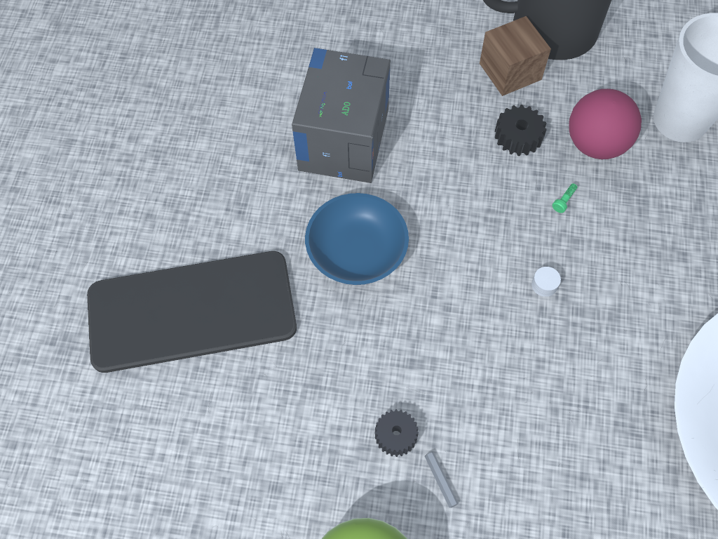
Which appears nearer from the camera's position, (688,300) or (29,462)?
(29,462)

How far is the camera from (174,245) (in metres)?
0.652

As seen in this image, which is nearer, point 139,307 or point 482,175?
point 139,307

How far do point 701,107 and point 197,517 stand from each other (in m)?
0.488

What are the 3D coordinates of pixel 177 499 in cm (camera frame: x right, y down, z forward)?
(-12.6, 15.9, 56.5)

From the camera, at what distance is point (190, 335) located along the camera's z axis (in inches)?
23.99

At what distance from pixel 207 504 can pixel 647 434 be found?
314mm

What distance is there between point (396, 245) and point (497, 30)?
21.2cm

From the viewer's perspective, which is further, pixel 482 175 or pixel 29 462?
pixel 482 175

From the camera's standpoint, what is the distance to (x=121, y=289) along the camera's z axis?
0.626m

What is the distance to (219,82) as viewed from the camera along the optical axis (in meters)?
0.723

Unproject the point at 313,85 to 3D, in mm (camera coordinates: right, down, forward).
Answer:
(-36, -144, 638)

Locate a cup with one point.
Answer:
(690, 83)

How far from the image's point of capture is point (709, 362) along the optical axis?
590 millimetres

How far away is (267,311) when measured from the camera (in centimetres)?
61.7

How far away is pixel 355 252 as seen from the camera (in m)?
0.643

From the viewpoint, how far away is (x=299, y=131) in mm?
629

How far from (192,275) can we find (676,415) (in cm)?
36.8
